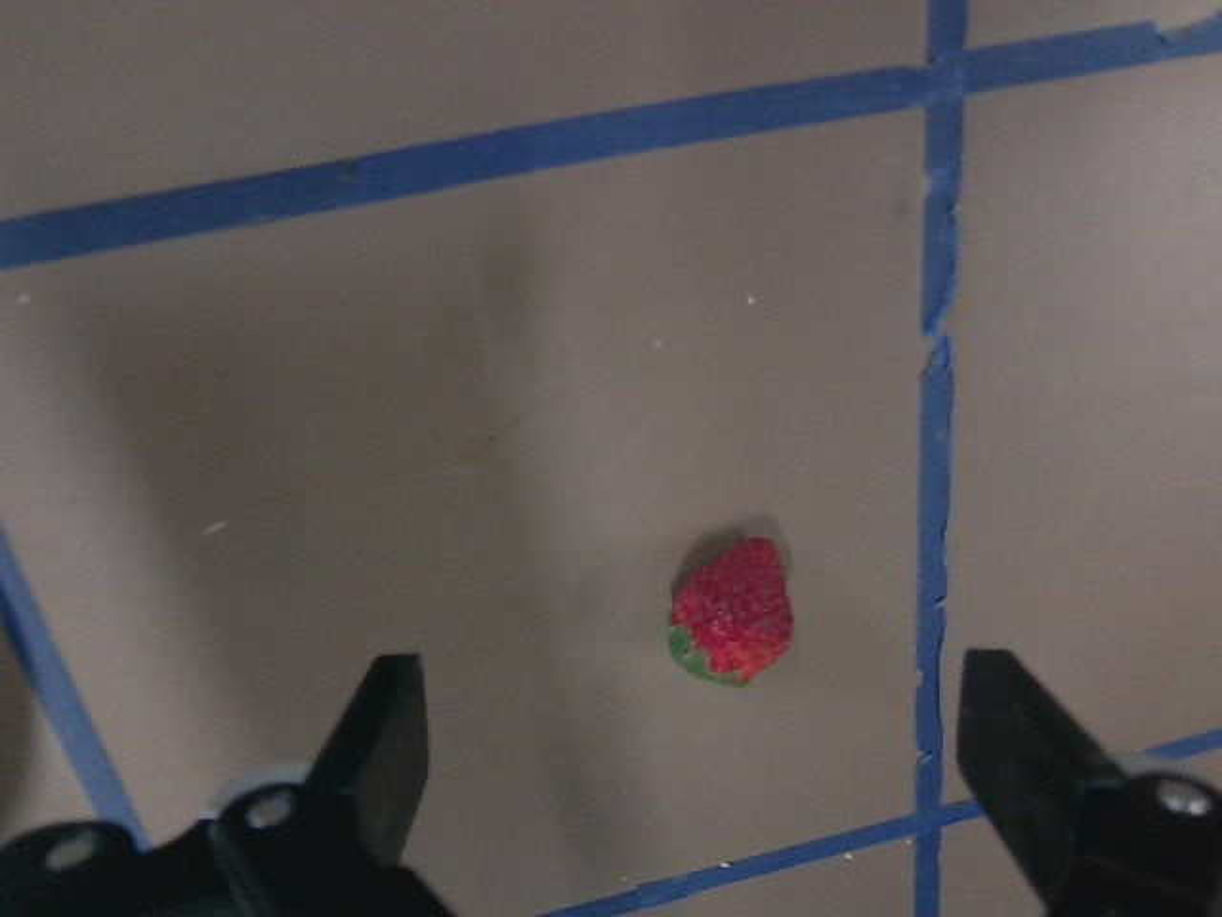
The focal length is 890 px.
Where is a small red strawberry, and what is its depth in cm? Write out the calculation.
Location: (732, 616)
Edge pixels: (677, 662), (783, 580)
Size in pixels = √((783 - 677)² + (662 - 580)²) = 134 px
Physical size ≈ 3.5 cm
Depth = focal length · physical size / size in pixels = 890 · 3.5 / 134 = 23.2 cm
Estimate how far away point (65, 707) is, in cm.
22.8
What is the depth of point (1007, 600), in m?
0.275
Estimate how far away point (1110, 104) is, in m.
0.219
